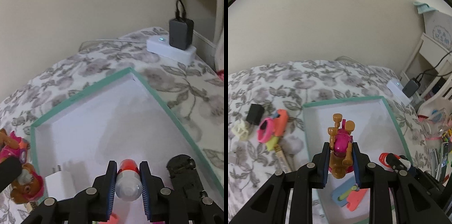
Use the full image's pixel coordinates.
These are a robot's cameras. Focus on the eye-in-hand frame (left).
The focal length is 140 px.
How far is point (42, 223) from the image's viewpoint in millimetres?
44

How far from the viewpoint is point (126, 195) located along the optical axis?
82 millimetres

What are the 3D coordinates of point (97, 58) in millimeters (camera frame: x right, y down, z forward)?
(-42, -146, 356)

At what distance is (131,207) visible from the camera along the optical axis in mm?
144

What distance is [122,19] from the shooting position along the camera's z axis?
0.388 meters

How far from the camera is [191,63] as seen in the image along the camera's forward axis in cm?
25.5

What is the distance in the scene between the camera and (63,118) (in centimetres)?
26.6

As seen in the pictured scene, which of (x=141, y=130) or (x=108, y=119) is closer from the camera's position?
(x=141, y=130)

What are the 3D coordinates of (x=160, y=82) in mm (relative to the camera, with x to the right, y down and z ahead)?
(90, -57, 246)

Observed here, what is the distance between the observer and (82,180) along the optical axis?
184 millimetres

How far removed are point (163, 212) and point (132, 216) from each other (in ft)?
0.371

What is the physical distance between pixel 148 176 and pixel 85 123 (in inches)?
6.79

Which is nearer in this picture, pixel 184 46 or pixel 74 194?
pixel 74 194

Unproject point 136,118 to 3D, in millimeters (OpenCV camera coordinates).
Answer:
(39, 11, 215)

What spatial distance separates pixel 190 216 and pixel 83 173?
0.168 metres

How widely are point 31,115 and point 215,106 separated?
15.55 inches

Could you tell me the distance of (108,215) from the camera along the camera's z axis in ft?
0.194

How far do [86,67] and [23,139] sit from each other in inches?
9.07

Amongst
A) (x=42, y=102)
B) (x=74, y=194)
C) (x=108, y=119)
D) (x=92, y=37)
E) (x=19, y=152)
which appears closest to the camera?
(x=19, y=152)

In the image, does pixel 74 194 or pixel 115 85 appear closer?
pixel 74 194

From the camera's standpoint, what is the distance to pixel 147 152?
0.180m

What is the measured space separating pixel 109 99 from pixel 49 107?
0.484ft

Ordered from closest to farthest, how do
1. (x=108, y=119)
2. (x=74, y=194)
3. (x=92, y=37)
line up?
1. (x=74, y=194)
2. (x=108, y=119)
3. (x=92, y=37)
